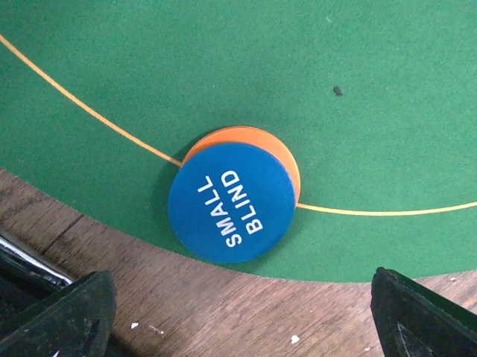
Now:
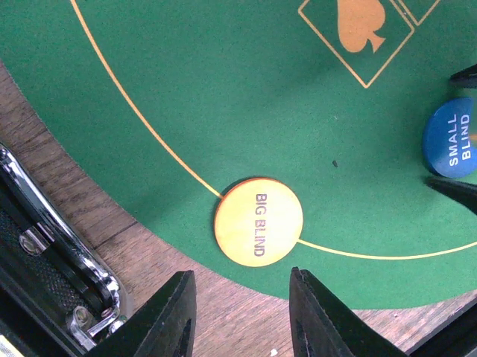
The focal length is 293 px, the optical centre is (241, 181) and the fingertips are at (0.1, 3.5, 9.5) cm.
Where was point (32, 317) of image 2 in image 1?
out of view
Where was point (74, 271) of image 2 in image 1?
[15, 285]
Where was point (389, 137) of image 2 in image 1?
[416, 38]
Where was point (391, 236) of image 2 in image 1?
[437, 181]
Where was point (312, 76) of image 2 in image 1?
out of view
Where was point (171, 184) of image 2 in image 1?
[109, 159]
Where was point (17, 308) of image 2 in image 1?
out of view
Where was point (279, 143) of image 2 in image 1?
[249, 76]
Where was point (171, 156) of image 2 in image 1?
[99, 121]
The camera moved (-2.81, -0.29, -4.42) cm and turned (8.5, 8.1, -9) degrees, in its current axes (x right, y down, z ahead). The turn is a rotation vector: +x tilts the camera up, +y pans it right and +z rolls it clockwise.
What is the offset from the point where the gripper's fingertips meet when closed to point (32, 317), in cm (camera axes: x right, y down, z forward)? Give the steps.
Match in image 1: out of view, so can't triangulate
Depth by eye ≈ 10.3 cm
Right of the camera ≈ -7.5 cm
Down from the camera ≈ 4.9 cm
Offset = (right, down, depth) - fingertips = (-7.5, 4.9, 10.3) - (0.1, 3.5, 9.5) = (-7.6, 1.4, 0.8) cm
Between the fingers? no
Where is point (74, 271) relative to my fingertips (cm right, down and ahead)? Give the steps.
Match in image 1: (15, 285)
Lens distortion: small
With the camera's turn undone = (15, 285) rotated by (-8.5, -8.1, 9) degrees = (-99, 307)
Parallax in x = -99 - 74 = -173 px
Pixels from centre = -99 - 241 = -340 px
Depth = (focal length * move right - pixels from centre * move ahead) / parallax = (293 * (-2.81) - (-340) * (-4.42)) / (-173) = (-823.33 - 1502.8) / (-173) = -2326.13 / (-173) = 13.4 cm
Right of the camera ≈ -7.8 cm
Down from the camera ≈ 4.2 cm
Offset = (right, down, depth) - fingertips = (-7.8, 4.2, 13.4) - (0.1, 3.5, 9.5) = (-7.9, 0.7, 3.9) cm
Between the fingers? no
